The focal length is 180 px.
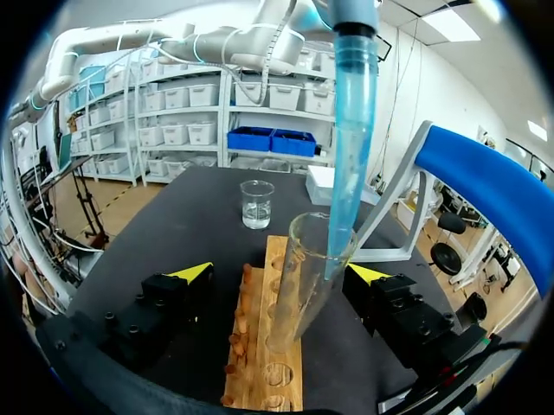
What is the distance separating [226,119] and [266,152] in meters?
0.516

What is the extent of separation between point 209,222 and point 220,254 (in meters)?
0.098

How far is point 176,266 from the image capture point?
0.257 m

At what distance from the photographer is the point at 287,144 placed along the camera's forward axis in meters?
1.628

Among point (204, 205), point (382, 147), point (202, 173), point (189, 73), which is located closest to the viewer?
point (204, 205)

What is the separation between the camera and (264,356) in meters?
0.102

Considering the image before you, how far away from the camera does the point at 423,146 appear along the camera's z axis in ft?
0.636

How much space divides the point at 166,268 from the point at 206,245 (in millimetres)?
90

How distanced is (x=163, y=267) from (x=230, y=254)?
125 mm

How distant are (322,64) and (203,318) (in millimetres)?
1870

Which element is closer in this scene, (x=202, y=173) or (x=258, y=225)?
(x=258, y=225)

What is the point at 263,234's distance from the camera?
35.8cm

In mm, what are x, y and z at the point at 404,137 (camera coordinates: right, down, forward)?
(1803, -939, 2094)

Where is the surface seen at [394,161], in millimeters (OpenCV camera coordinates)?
(1679, -609, 2284)

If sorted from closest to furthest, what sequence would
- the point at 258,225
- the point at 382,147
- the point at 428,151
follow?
the point at 428,151
the point at 258,225
the point at 382,147

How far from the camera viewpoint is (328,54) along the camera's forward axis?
1224mm

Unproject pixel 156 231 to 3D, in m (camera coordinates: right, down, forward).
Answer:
(-0.262, 0.061, 0.317)

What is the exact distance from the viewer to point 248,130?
2062 mm

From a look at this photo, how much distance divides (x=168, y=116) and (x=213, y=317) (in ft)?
8.483

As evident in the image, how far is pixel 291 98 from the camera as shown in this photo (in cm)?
140.9

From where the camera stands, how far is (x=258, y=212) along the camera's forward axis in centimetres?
34.6

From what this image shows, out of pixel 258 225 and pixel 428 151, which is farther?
pixel 258 225
